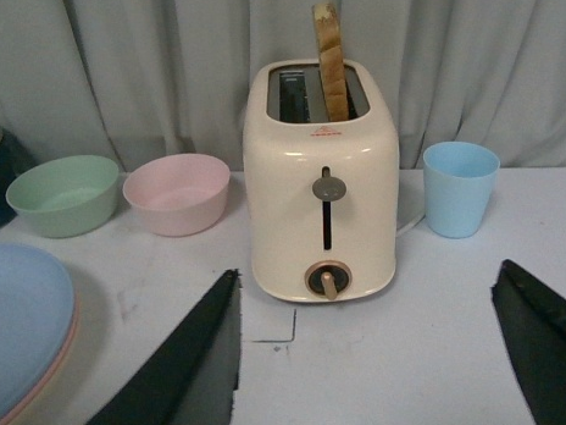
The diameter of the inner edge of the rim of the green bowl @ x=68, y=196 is 10.9 cm.
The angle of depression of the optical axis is 34°.
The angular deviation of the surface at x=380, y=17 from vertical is 6°.
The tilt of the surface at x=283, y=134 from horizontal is 4°.
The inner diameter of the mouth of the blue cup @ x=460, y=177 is 7.2 cm.
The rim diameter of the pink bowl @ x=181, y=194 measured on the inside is 11.2 cm.
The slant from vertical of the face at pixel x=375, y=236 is 1°.
